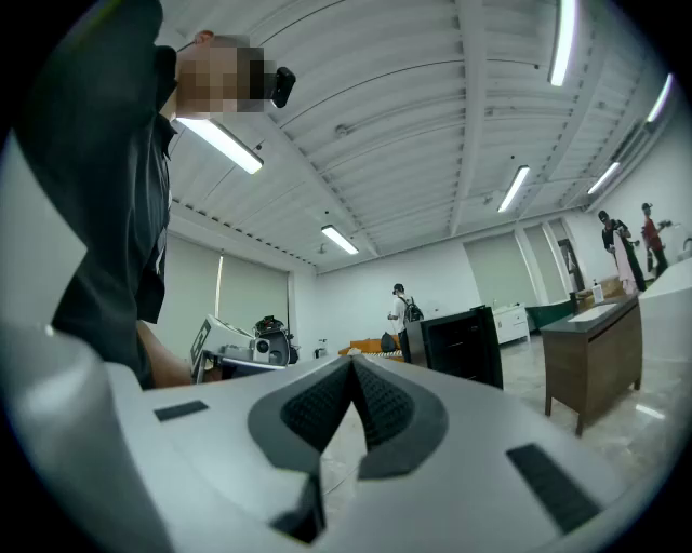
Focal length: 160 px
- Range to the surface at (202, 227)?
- 1.97 meters
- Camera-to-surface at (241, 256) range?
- 2.82 meters
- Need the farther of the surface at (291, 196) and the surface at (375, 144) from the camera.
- the surface at (291, 196)
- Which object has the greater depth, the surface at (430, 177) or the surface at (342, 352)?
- the surface at (342, 352)
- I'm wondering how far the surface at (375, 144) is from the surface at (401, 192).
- 0.96 meters
